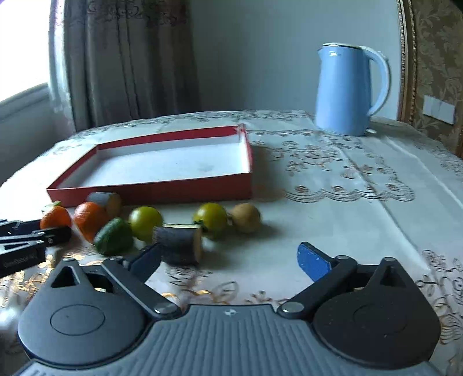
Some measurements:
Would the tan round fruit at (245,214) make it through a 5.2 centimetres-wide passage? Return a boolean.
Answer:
True
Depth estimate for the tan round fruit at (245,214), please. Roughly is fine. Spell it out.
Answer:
Twenty centimetres
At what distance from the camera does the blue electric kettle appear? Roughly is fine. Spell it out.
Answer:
Forty-four centimetres
